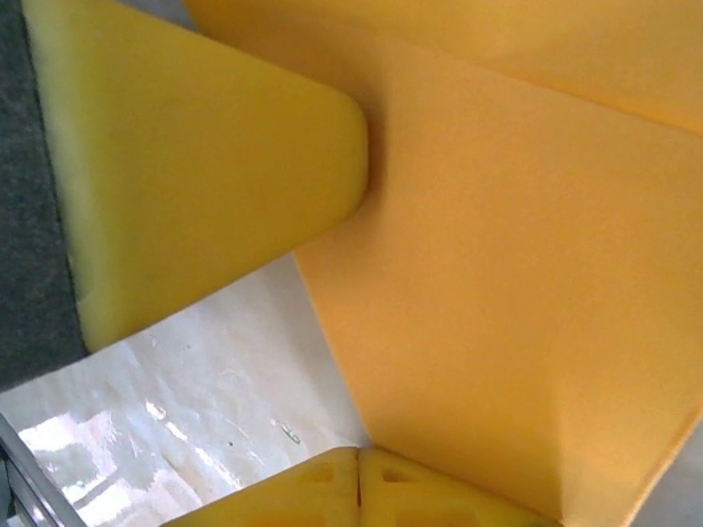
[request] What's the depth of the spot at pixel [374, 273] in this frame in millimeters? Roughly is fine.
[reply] 80 millimeters
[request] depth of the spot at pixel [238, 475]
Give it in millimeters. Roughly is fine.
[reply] 123 millimeters
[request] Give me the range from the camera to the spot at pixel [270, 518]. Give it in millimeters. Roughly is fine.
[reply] 70 millimeters
